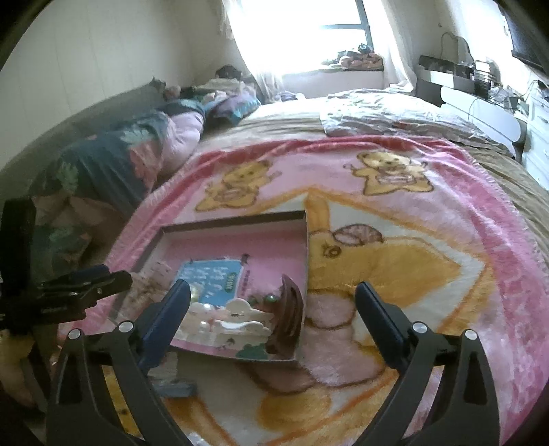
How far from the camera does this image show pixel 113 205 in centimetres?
46.0

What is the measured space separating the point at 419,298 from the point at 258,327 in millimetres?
196

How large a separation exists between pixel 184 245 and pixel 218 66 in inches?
108.70

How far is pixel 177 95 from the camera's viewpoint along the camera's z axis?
64.50 inches

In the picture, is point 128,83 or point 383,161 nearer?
point 383,161

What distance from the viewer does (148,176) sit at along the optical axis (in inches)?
21.03

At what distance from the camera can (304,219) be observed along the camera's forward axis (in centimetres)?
33.2

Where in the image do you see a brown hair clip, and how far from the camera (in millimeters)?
(288,316), 209 millimeters

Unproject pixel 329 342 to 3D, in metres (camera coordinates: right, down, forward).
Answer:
(0.063, 0.130, 0.202)

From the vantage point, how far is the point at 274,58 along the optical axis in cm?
202.8

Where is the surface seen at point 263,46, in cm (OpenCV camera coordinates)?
(-10.7, -220.6, 190.0)

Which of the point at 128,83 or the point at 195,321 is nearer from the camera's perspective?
the point at 195,321

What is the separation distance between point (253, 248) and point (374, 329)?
0.873ft

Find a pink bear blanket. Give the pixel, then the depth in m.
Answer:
[395,261], 0.254 m

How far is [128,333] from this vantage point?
0.200 feet

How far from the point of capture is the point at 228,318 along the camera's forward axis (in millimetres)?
216

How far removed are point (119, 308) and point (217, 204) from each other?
12.23 inches

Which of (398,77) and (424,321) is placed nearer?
(424,321)

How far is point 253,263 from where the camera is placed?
1.027ft
